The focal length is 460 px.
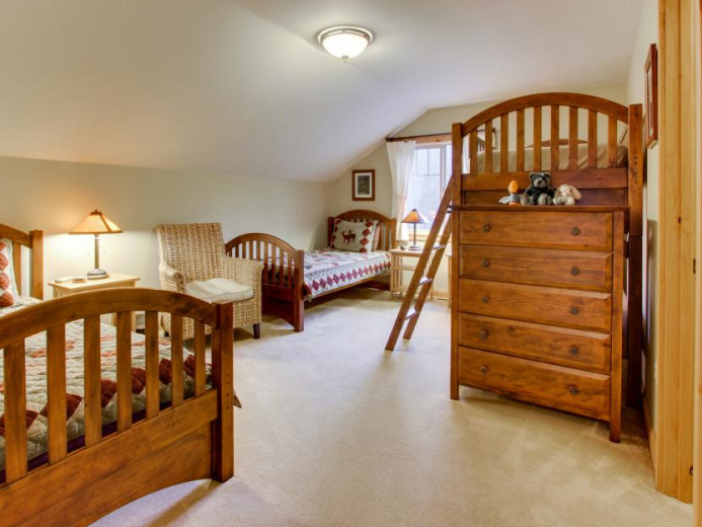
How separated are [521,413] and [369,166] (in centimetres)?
438

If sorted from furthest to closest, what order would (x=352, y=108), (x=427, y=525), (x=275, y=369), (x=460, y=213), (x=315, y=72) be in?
(x=352, y=108), (x=315, y=72), (x=275, y=369), (x=460, y=213), (x=427, y=525)

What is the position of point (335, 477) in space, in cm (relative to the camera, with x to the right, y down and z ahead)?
(-6, 89, 191)

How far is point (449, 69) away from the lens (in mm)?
4198

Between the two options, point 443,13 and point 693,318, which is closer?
point 693,318

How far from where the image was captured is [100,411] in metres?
1.40

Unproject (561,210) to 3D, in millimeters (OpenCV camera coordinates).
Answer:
(1026, -260, 2276)

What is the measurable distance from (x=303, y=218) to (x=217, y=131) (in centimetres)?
212

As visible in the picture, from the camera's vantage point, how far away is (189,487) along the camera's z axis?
181cm

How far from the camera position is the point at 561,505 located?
5.73ft

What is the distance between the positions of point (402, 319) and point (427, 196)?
9.00ft

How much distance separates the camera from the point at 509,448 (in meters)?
2.16

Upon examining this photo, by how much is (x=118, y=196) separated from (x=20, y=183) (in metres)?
0.74

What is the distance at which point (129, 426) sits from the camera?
1476 mm

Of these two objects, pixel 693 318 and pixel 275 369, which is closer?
pixel 693 318

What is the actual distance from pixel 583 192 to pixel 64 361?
8.04 ft

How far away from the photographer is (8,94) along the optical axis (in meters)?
2.77

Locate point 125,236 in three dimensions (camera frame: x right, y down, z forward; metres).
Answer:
(-1.97, -0.23, 3.97)

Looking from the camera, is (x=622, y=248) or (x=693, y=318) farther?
(x=622, y=248)

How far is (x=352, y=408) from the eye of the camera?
2.57 m

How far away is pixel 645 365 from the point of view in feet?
8.20

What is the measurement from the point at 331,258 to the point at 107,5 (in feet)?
10.5

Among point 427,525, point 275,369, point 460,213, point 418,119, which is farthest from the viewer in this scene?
point 418,119
